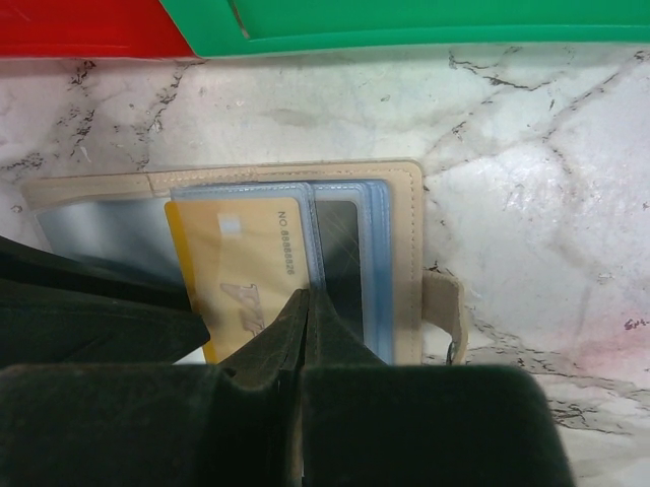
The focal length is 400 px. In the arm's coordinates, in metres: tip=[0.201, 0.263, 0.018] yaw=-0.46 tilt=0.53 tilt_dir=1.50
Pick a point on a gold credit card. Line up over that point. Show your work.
Gold credit card: pixel (240, 248)
Where the gripper would land: (319, 282)
Offset right in the image: about -0.029 m
Offset up in the image: about 0.017 m
Image right, in the arm's axes = (cos(yaw), sin(yaw)) = (cos(-0.46), sin(-0.46)) = (0.896, -0.444)
Image up, in the arm's axes = (-sin(yaw), cos(yaw)) = (0.444, 0.896)
Move = offset right * image right + offset up * image up = -0.029 * (0.896, -0.444) + 0.017 * (0.444, 0.896) = (-0.018, 0.028) m
Goal = tip + move = (0.201, 0.263) + (-0.018, 0.028) = (0.183, 0.291) m
Distance to move = sqrt((-0.018)^2 + 0.028^2) = 0.033 m
Already lined up (within 0.02 m)? 0.033 >= 0.02, so no
